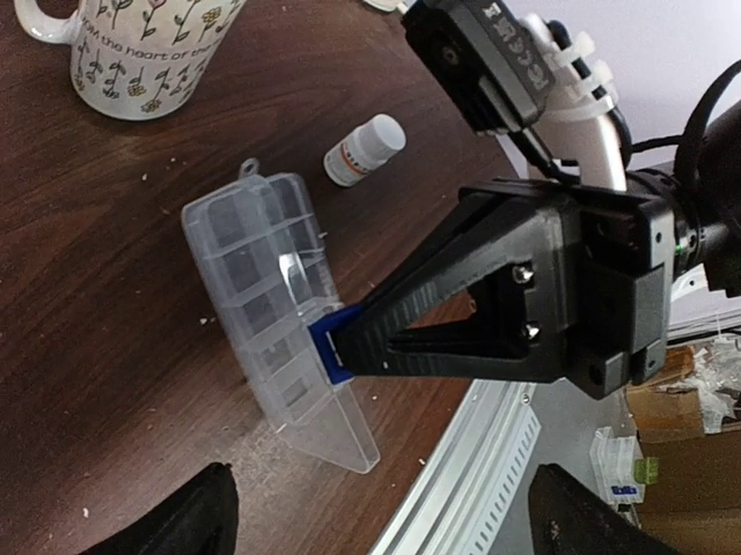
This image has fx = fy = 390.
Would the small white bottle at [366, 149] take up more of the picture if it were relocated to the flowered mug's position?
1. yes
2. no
1
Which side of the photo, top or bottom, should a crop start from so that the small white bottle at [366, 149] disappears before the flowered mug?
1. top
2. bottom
2
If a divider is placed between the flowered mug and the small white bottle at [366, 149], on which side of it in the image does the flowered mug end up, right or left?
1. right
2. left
2
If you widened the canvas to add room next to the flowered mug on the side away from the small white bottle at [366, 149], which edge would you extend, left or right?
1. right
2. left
2
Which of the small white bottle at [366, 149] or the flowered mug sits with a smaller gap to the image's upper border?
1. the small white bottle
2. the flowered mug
2
